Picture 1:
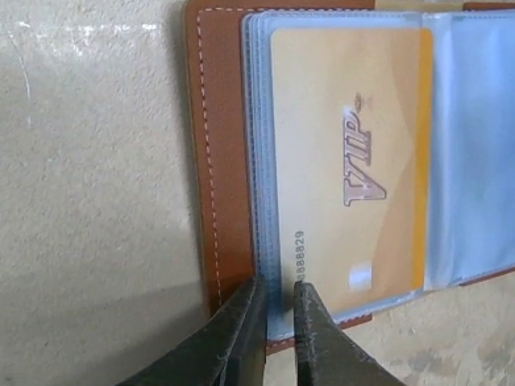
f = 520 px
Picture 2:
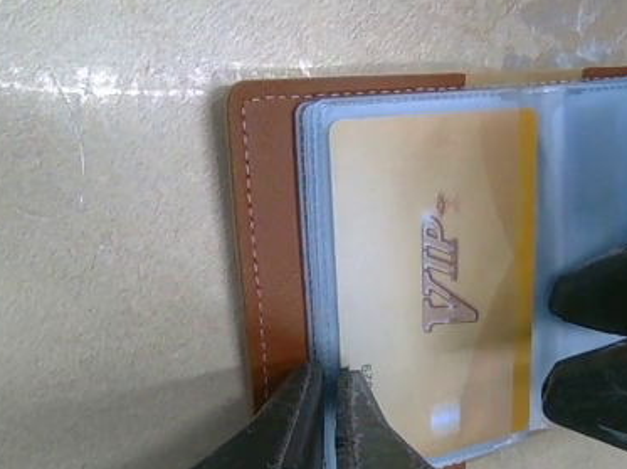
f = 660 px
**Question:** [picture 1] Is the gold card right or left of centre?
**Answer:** right

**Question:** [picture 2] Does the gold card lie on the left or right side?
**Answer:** right

